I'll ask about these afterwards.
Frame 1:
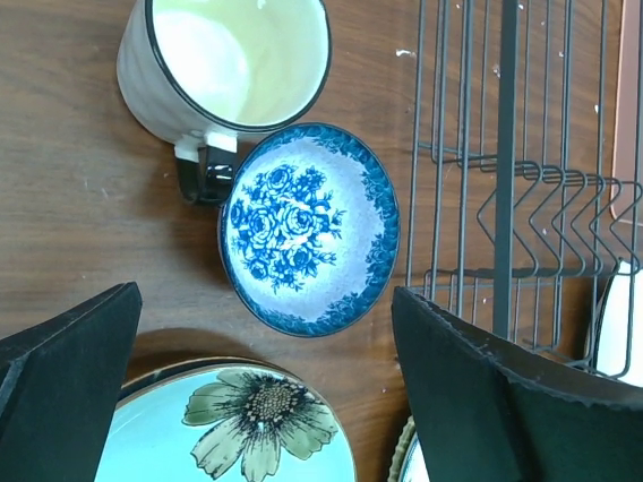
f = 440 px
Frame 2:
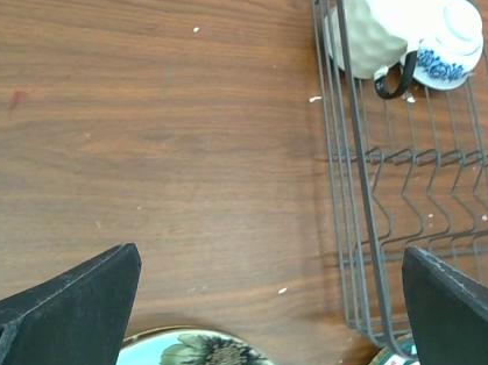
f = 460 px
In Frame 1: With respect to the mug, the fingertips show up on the right side of the frame.
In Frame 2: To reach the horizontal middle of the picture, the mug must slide left.
